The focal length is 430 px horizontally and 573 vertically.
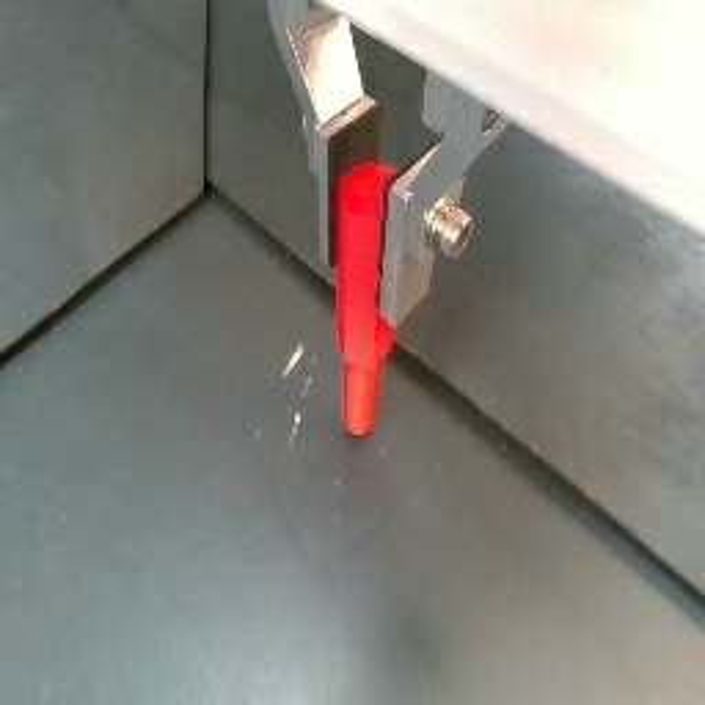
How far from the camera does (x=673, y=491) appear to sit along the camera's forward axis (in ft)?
0.56

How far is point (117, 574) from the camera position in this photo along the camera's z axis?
17.9 centimetres

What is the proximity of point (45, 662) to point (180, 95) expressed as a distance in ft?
0.81

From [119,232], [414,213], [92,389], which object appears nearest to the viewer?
[414,213]

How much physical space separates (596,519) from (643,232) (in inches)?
3.72

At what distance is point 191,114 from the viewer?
285 mm

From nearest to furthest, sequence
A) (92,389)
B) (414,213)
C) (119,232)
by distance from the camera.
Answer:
(414,213) < (92,389) < (119,232)

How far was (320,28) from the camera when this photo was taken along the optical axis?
0.383 ft

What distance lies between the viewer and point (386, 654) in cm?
16.6

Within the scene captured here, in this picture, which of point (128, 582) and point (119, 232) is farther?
point (119, 232)

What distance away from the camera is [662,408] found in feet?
0.57

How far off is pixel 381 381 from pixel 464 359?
0.04m

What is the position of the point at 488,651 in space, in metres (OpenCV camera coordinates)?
(0.056, 0.086, 0.166)

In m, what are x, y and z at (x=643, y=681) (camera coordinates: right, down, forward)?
(0.112, 0.092, 0.161)

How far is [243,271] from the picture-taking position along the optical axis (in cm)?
26.3

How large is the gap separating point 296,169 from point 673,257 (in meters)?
0.19

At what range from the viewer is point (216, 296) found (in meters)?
0.25

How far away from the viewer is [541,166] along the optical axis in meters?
0.19

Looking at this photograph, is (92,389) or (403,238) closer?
(403,238)

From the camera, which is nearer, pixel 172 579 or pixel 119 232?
pixel 172 579

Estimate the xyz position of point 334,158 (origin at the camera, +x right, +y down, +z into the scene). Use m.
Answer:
(-0.003, -0.045, 0.130)

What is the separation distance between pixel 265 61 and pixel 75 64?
4.25 inches

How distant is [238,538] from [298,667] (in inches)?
1.87
